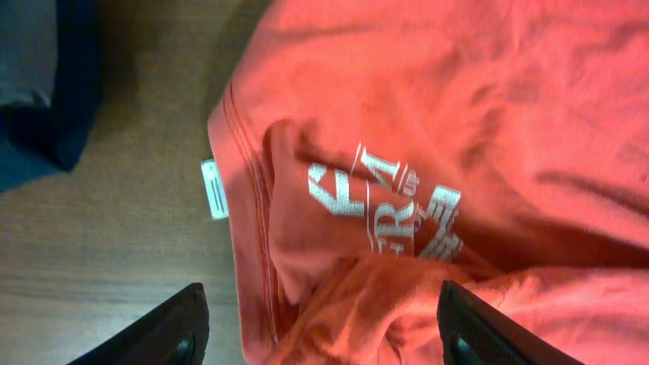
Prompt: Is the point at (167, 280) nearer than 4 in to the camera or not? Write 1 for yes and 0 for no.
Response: 0

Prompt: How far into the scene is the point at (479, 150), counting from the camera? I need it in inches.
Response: 7.5 in.

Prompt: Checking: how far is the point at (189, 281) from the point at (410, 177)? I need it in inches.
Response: 5.8 in.

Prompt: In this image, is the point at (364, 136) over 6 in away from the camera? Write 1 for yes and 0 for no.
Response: 1

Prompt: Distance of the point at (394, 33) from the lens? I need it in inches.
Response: 7.3 in.

